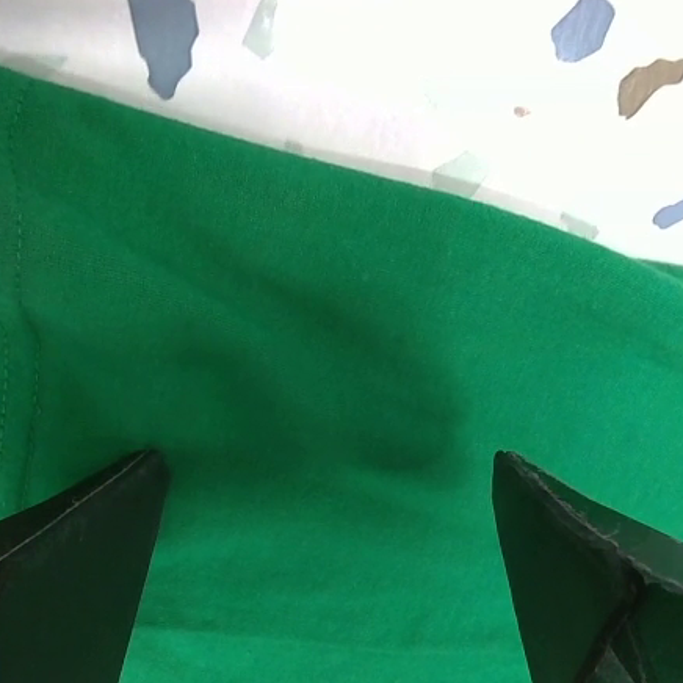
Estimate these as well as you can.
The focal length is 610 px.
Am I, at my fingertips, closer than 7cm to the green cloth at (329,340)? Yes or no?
Yes.
